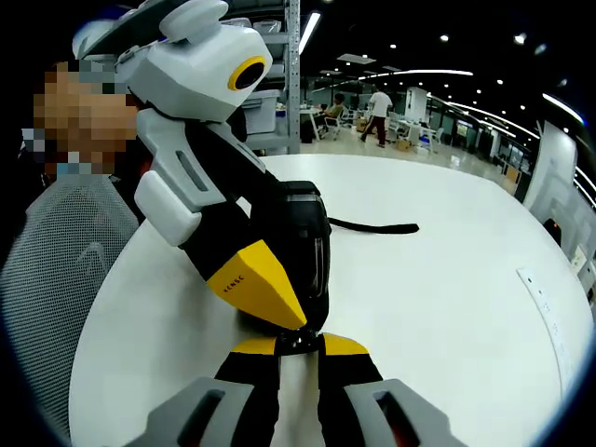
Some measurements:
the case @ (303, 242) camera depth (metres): 0.099
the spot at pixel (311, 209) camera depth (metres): 0.102
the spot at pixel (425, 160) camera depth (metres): 3.110
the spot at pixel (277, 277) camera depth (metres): 0.085
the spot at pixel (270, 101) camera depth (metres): 0.882
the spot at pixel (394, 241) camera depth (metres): 0.214
